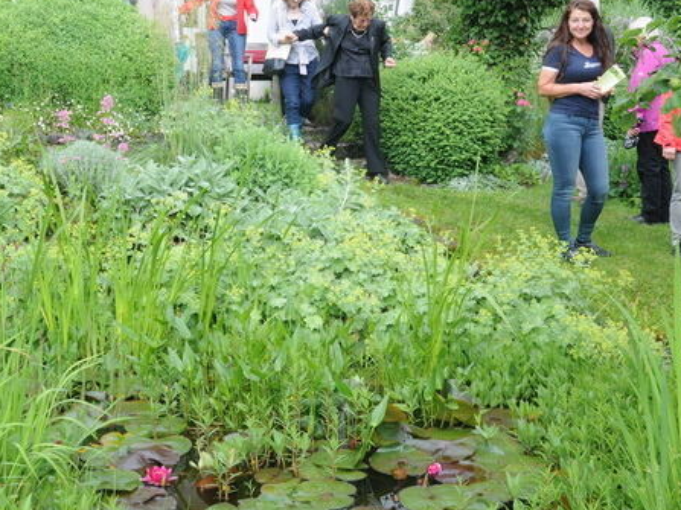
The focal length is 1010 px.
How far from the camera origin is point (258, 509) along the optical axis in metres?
2.66

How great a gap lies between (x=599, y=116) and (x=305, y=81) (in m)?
4.37

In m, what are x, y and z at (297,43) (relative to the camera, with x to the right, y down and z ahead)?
(-0.42, -2.07, 9.82)

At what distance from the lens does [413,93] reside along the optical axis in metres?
10.3

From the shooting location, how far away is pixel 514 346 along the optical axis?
3594 millimetres

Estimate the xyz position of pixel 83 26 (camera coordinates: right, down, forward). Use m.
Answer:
(-2.18, -1.93, 8.41)

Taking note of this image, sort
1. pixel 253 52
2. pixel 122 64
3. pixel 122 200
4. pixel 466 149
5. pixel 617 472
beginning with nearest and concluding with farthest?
pixel 617 472, pixel 122 200, pixel 122 64, pixel 466 149, pixel 253 52

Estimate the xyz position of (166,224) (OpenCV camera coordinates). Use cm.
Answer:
(-79, -14, 458)

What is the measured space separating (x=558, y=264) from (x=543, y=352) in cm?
95

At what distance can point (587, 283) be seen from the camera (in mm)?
4298

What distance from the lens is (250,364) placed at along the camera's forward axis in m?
3.17

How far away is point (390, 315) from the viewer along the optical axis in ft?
12.4

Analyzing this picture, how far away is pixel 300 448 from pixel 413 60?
8.23m

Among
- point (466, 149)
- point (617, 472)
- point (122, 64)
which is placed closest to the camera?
point (617, 472)

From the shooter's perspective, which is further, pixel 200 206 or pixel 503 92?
pixel 503 92

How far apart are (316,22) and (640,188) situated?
3.60 metres

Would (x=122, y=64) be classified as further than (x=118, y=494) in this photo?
Yes

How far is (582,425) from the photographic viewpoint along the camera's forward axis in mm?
2895

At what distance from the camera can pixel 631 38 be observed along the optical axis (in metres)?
2.51

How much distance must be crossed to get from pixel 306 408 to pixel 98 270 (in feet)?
3.32

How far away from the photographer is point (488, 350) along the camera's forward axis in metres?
3.54

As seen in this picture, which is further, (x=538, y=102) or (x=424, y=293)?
(x=538, y=102)

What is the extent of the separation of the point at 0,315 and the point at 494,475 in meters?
1.57
